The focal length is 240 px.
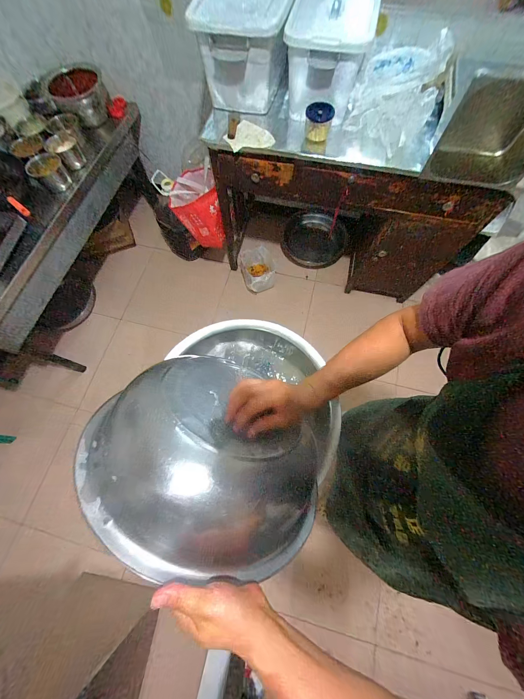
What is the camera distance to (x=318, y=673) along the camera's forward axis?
0.819ft

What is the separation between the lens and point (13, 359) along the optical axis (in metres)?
1.283

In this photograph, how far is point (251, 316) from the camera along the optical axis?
1803 millimetres

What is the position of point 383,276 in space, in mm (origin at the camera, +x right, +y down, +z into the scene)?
(694, -419, 1395)

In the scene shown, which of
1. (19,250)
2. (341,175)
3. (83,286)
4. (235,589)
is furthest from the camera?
(83,286)

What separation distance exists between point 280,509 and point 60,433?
1.664 meters

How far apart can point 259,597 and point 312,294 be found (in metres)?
1.560

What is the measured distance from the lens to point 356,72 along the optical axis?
81.4 cm

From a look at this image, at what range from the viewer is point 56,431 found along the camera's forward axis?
1.450m

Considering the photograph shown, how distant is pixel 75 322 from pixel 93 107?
1.151 meters

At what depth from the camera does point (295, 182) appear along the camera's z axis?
3.455 feet

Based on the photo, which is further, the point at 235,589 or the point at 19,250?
the point at 19,250

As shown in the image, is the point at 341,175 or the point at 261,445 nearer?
the point at 261,445

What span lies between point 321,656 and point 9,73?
113.55 inches

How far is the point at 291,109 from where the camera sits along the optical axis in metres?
1.008

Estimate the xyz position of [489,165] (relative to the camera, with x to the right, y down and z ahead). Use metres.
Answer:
(0.821, -0.665, 0.878)

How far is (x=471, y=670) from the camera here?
39.38 inches

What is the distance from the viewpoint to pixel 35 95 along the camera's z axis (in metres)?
1.243

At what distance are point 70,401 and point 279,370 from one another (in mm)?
1489

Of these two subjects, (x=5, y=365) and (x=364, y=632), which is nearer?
(x=364, y=632)

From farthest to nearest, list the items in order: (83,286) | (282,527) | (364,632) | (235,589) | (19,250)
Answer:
(83,286)
(19,250)
(364,632)
(282,527)
(235,589)

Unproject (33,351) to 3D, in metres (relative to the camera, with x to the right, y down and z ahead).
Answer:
(-1.245, 0.013, 1.326)

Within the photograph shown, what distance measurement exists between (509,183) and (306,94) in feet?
2.718
